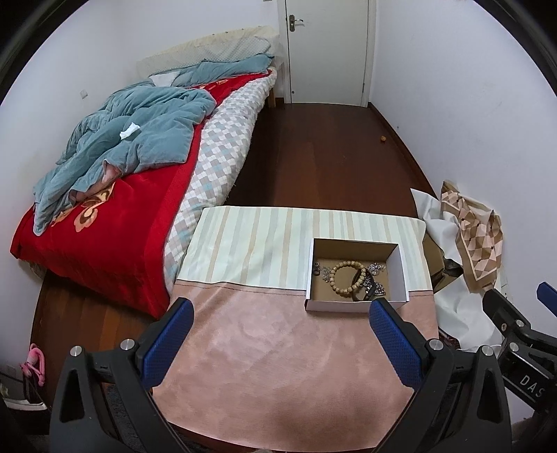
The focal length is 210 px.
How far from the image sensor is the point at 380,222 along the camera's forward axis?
0.487 m

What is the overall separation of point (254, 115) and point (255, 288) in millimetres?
918

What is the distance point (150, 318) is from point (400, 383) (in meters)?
0.982

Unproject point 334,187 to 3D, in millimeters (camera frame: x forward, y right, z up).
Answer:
(1200, 317, 283)

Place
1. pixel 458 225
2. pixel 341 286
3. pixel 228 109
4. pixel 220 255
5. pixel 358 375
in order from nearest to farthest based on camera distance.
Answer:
pixel 358 375
pixel 341 286
pixel 220 255
pixel 458 225
pixel 228 109

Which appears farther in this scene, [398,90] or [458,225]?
[398,90]

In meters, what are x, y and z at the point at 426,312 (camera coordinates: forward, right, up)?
(0.351, 0.308, -0.159)

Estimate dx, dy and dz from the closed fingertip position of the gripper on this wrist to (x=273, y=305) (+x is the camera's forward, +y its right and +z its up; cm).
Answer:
(26.2, -1.3, -9.7)

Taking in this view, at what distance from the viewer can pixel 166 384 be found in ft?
0.962

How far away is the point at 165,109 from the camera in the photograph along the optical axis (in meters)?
0.728

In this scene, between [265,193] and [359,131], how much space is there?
109.3 centimetres

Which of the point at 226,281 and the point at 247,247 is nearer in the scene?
the point at 226,281

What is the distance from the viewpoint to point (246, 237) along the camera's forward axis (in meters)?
0.484

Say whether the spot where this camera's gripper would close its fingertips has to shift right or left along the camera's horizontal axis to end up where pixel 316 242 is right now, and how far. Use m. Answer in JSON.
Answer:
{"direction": "right", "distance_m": 0.068}

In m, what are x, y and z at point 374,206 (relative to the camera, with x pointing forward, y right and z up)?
(1.108, 0.530, 0.166)

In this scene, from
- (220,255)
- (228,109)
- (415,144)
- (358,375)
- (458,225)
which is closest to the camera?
(358,375)

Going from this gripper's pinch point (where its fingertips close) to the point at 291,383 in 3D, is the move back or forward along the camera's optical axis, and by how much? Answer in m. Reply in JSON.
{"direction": "forward", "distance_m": 0.175}

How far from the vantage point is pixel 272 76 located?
1.371 m

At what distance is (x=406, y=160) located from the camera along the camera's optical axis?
4.424ft

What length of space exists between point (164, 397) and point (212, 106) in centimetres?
103.9

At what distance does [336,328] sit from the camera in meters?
0.358

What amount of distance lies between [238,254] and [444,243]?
0.801 metres

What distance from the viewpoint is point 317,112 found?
1837 mm

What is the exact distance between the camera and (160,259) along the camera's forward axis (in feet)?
1.380

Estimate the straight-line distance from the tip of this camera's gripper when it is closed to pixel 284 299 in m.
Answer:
0.280

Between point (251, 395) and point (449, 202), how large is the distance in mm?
1037

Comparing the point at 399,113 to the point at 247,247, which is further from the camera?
the point at 399,113
